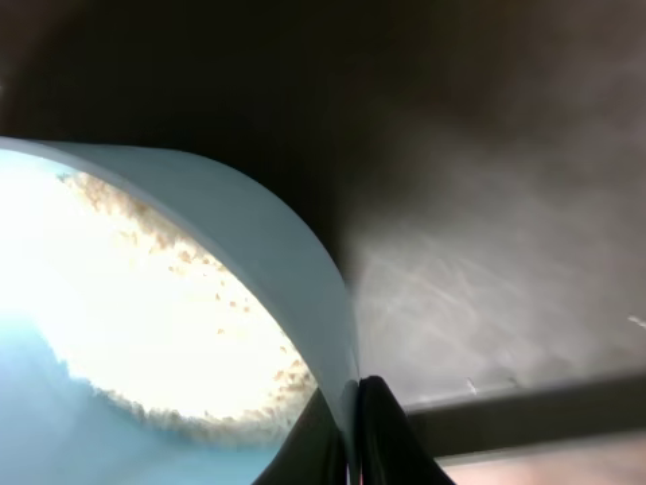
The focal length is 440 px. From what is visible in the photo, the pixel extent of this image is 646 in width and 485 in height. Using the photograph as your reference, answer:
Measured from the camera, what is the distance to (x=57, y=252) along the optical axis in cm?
12.8

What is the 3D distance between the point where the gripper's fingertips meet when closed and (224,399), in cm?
6.0

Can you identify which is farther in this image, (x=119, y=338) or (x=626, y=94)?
(x=119, y=338)

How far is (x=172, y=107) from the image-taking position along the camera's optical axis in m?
0.121

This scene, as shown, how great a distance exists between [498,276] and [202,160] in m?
0.090

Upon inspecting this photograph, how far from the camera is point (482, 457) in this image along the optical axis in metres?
0.153

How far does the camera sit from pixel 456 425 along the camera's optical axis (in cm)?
15.0

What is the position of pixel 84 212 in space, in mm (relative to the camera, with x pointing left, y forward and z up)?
(65, 122, 8)

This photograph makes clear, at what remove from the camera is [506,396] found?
0.143 meters

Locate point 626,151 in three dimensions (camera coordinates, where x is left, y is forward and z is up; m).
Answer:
(-0.079, 0.108, 0.024)

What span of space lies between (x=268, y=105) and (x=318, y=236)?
3.9cm

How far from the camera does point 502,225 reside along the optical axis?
12.1 cm

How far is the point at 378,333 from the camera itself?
0.140 metres

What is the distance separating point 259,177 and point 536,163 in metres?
0.076

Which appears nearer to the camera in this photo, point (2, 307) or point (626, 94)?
point (626, 94)

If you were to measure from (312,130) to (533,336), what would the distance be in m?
0.092

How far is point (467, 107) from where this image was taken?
0.361 feet

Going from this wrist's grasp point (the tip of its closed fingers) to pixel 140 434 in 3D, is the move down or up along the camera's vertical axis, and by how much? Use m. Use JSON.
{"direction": "down", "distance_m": 0.028}

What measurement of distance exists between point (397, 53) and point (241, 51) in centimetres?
4.0

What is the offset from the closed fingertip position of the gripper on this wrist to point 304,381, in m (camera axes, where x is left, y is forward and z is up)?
(0.010, 0.031, -0.006)

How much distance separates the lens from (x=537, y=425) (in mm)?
145

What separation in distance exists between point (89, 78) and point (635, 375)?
0.607 feet

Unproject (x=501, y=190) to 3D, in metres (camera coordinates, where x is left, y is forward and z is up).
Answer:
(-0.049, 0.117, 0.014)

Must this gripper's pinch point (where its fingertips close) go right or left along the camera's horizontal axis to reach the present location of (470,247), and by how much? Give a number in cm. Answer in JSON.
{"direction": "right", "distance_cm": 3.8}
